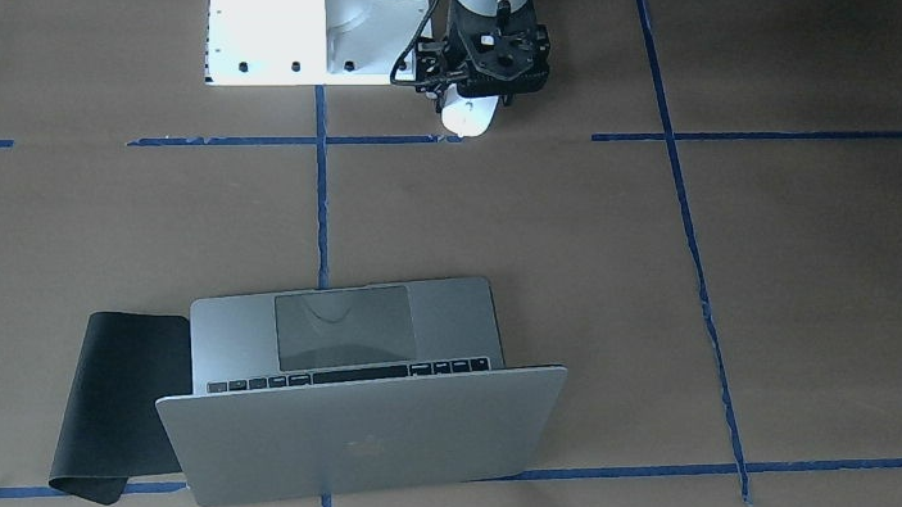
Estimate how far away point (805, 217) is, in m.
0.981
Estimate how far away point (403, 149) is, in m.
1.001
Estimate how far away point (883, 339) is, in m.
0.924
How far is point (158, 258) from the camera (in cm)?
92.5
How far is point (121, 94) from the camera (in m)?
1.014
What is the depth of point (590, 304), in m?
0.924
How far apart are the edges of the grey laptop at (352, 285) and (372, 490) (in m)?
0.216
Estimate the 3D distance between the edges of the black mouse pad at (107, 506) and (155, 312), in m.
0.198
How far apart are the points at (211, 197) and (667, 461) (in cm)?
54.9
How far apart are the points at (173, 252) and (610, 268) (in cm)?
46.3
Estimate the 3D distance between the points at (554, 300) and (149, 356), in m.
0.417
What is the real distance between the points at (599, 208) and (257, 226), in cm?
37.5
